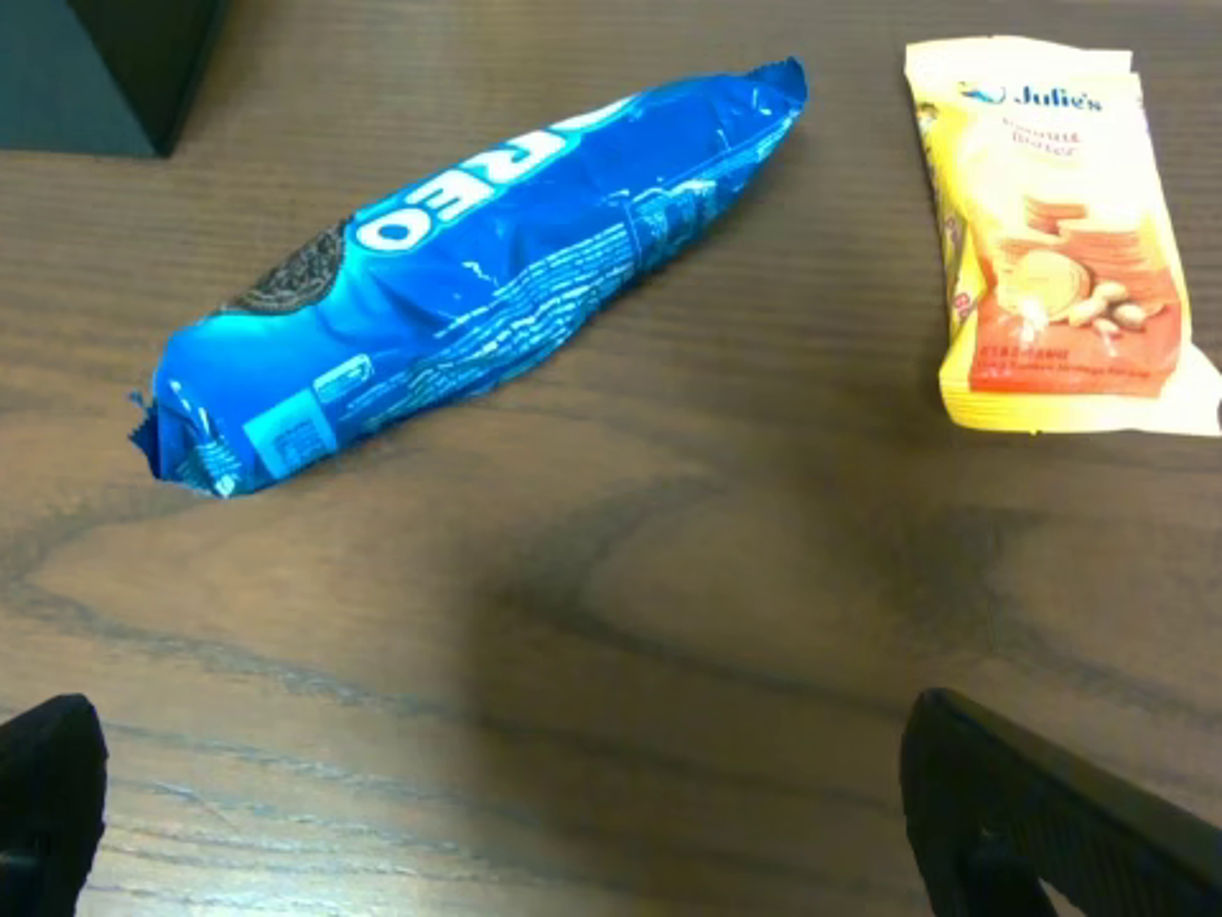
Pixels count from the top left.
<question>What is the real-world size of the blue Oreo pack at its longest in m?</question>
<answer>Tip to tip, the blue Oreo pack measures about 0.174 m.</answer>
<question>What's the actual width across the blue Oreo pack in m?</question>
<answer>The real-world width of the blue Oreo pack is close to 0.053 m.</answer>
